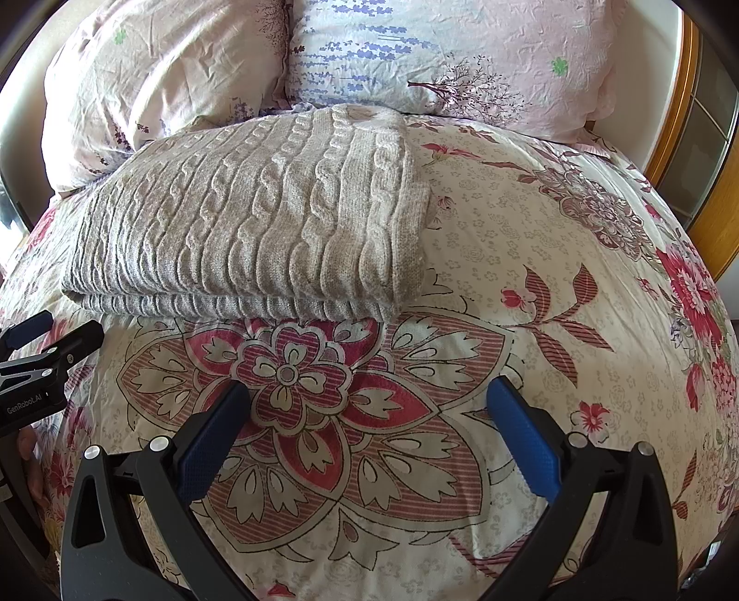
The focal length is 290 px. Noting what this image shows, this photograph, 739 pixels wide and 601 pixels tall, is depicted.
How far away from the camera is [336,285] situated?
0.357 ft

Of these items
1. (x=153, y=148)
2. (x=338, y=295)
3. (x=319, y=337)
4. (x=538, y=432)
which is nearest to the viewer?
(x=538, y=432)

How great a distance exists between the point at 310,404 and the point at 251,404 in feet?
0.09

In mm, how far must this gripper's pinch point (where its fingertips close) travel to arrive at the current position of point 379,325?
26

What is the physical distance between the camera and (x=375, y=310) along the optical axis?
4.88 inches

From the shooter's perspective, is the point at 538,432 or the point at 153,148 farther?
the point at 153,148

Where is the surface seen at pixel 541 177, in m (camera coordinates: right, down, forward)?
(0.171, -0.121, 0.227)

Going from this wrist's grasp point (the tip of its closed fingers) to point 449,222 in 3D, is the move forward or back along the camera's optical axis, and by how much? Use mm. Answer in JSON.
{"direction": "forward", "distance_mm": 51}

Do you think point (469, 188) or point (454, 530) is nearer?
point (454, 530)

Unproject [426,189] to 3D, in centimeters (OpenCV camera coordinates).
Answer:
(2.6, -5.0, 12.0)

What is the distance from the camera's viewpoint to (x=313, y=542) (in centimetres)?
7.9

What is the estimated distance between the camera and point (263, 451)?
0.10 metres

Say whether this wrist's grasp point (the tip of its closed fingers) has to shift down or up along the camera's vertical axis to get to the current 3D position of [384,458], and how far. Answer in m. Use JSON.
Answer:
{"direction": "down", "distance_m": 0.027}

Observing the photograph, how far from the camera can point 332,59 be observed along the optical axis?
236 millimetres

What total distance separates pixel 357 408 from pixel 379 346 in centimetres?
3.1

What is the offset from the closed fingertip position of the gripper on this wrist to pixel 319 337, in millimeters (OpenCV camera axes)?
(-25, -19, 4)

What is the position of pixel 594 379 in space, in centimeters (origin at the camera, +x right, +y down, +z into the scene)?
(12.0, 4.2, 11.2)

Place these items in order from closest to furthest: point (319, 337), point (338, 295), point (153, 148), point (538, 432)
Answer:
1. point (538, 432)
2. point (338, 295)
3. point (319, 337)
4. point (153, 148)

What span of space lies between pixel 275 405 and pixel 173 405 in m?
0.06

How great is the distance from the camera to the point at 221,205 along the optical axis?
120 mm

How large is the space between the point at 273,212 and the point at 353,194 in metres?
0.04

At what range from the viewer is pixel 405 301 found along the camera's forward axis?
0.11 m

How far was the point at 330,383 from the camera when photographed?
120 mm

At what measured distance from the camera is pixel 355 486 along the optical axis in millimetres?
94

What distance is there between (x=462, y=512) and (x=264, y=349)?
0.11 m

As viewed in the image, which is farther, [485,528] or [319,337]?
[319,337]

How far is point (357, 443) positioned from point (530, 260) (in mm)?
146
